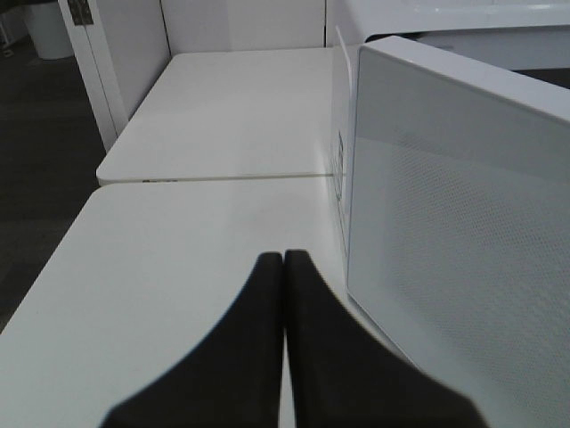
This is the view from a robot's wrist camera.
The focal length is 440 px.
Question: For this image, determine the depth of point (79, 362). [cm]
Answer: 41 cm

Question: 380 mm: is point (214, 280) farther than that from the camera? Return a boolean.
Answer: True

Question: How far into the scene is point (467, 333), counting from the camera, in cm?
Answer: 30 cm

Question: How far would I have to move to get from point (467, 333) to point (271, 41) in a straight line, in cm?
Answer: 100 cm

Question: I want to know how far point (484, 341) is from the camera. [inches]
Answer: 11 in

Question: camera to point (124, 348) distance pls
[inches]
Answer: 16 in

